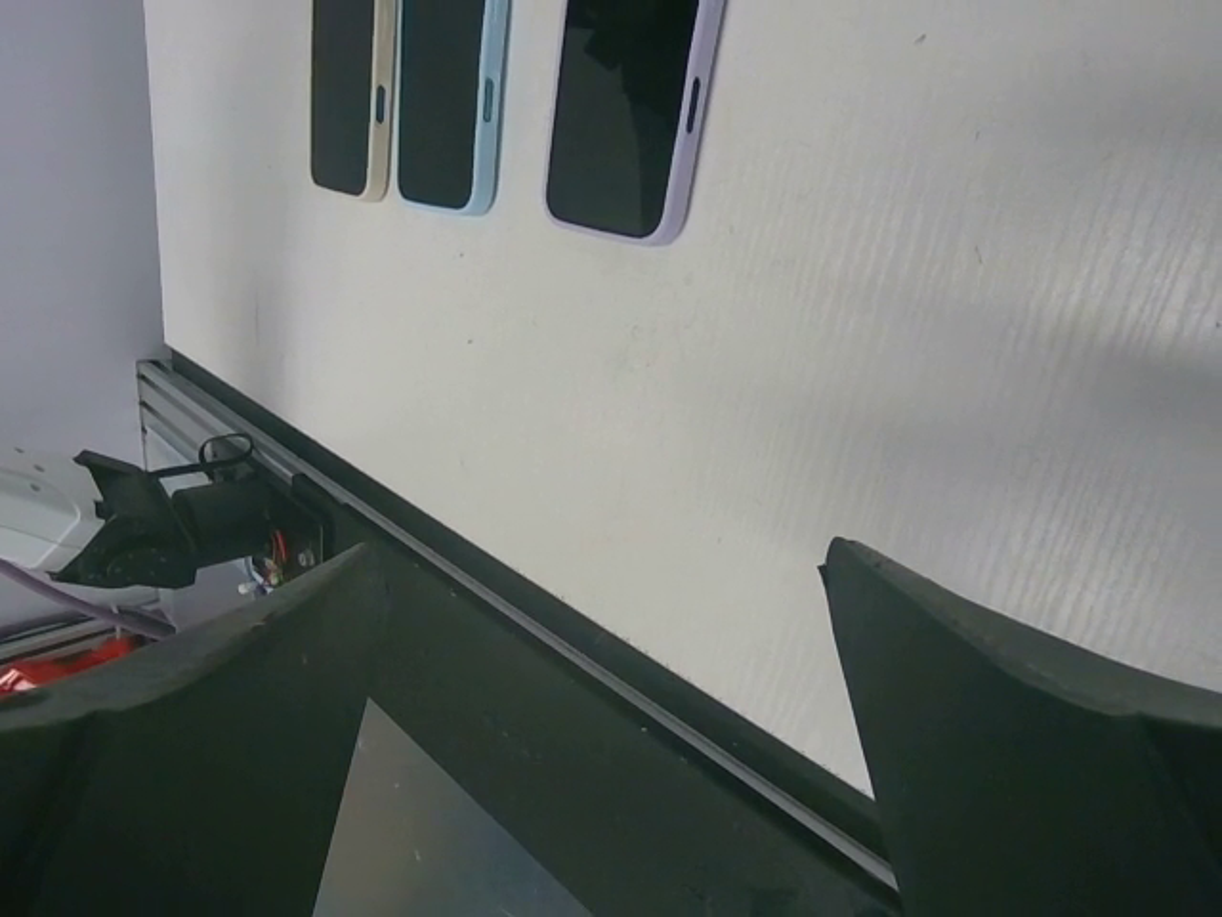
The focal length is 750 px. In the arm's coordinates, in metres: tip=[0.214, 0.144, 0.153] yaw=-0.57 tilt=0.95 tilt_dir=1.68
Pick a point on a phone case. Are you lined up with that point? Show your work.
Phone case: pixel (707, 33)
Going straight down, the gripper lands at: (890, 457)
Offset right in the image ~ -0.073 m
Offset up in the image ~ 0.148 m
Image right, in the arm's axes = (cos(yaw), sin(yaw)) = (cos(-0.57), sin(-0.57)) = (0.842, -0.540)
Image up, in the arm's axes = (-sin(yaw), cos(yaw)) = (0.540, 0.842)
Move = offset right * image right + offset up * image up = -0.073 * (0.842, -0.540) + 0.148 * (0.540, 0.842) = (0.018, 0.164) m
New position = tip + move = (0.214, 0.144) + (0.018, 0.164) = (0.232, 0.308) m
Length of the move = sqrt(0.018**2 + 0.164**2) = 0.165 m
Lined up (within 0.02 m)? 0.165 >= 0.02, so no
